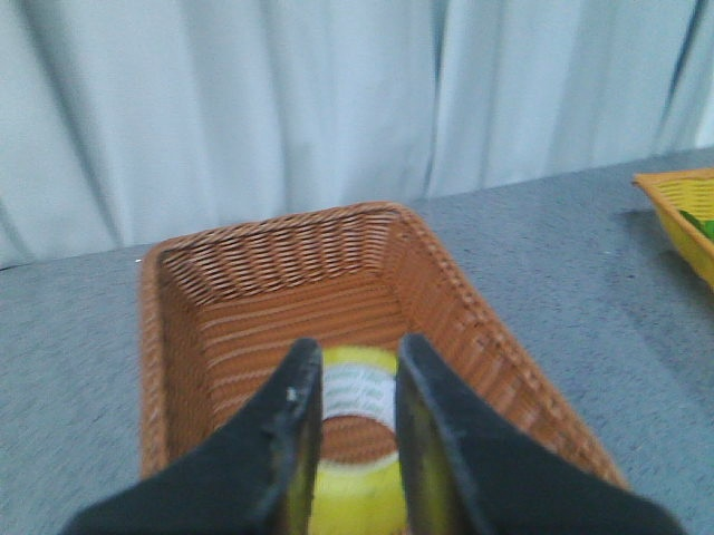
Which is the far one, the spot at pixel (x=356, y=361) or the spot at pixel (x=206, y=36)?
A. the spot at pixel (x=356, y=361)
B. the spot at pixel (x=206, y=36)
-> B
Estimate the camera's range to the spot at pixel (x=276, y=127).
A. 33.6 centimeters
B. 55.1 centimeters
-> B
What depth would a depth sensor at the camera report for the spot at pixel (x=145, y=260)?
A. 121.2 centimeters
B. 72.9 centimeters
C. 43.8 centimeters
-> C
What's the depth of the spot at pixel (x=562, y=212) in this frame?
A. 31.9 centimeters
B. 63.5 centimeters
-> B
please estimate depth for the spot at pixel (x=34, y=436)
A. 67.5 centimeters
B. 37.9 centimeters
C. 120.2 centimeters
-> B
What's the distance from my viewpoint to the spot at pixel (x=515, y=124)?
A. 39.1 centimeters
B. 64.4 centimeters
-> B
